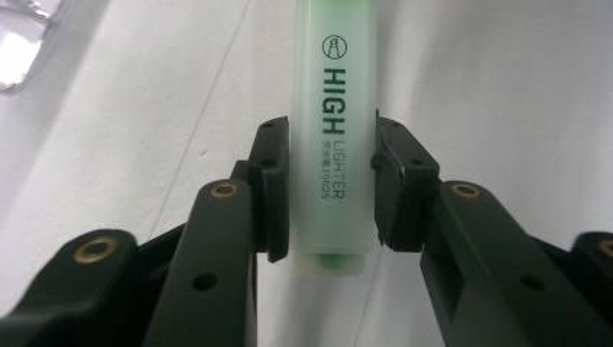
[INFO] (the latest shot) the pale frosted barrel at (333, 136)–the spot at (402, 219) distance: 26 millimeters.
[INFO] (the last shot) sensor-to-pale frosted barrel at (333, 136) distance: 79 millimeters.
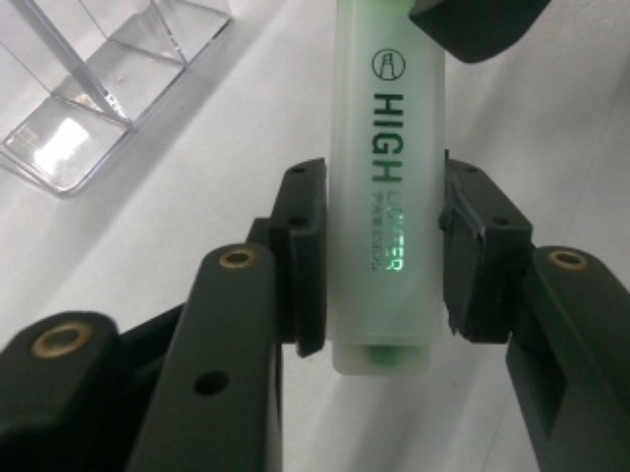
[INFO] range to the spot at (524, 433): 117 millimeters.
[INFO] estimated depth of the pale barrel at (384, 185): 77 millimeters.
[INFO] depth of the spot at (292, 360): 140 millimeters.
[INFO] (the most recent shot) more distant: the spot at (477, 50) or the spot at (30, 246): The spot at (30, 246).
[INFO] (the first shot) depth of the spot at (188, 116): 142 millimeters.
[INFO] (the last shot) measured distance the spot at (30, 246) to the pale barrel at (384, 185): 165 millimeters.
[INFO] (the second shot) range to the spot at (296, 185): 79 millimeters.
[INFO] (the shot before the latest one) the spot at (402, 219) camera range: 66 millimeters.
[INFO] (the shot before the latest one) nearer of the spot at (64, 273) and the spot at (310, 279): The spot at (64, 273).
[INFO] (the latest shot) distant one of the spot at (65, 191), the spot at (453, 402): The spot at (65, 191).
